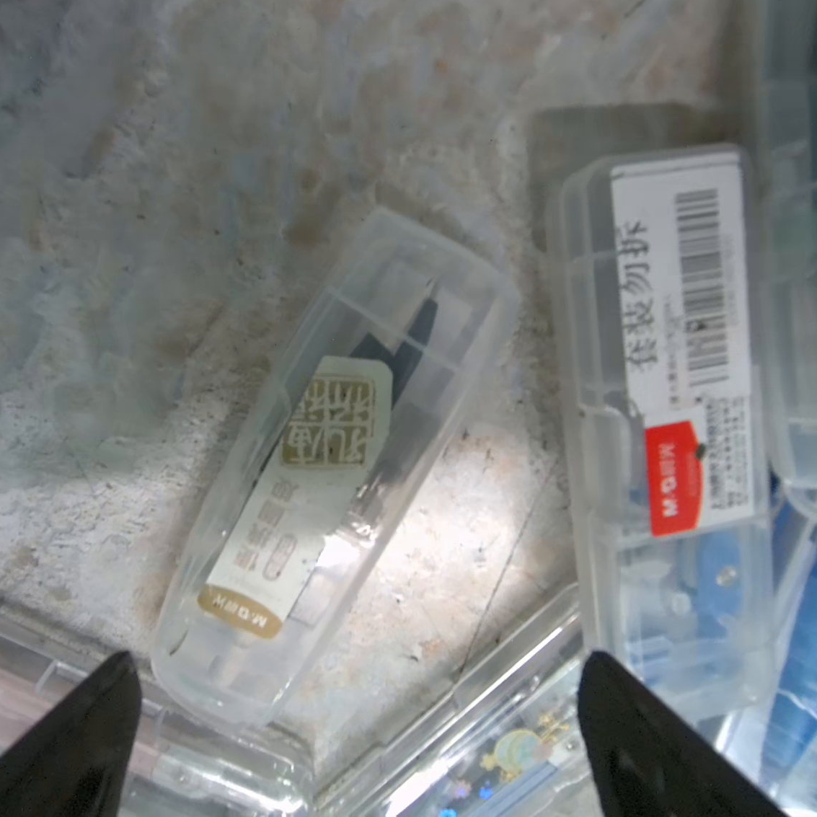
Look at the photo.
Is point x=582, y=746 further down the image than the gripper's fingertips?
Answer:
yes
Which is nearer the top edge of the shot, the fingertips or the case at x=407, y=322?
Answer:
the case at x=407, y=322
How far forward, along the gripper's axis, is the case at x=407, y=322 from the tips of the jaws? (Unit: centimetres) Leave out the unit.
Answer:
5.8
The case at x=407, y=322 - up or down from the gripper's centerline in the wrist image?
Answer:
up
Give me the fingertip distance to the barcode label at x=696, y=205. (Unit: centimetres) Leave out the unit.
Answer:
11.5
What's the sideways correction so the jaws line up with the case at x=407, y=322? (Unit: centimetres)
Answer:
right 1.3
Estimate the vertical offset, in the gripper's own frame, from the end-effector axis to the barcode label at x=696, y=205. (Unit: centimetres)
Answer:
up 7.5
